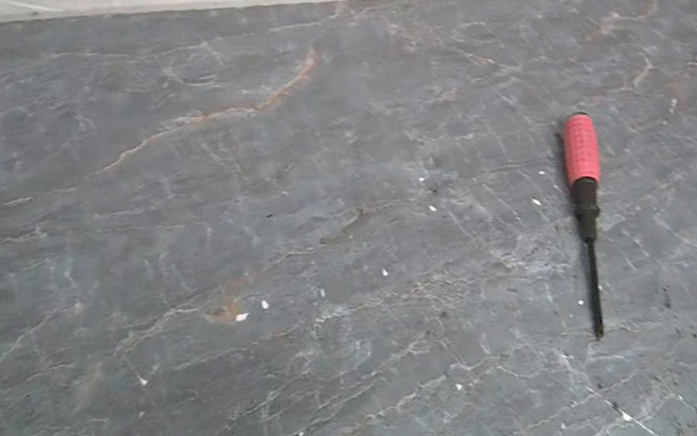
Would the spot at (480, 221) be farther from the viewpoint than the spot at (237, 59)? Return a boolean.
false
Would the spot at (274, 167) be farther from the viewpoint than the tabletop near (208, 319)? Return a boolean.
true
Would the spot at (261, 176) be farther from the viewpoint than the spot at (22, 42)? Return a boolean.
false
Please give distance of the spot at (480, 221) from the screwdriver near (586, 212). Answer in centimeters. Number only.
7.0
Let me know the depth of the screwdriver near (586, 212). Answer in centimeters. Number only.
36.3
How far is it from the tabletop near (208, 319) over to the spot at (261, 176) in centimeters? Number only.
10.2
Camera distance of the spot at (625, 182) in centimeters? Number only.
39.3
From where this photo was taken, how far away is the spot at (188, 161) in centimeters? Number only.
39.5
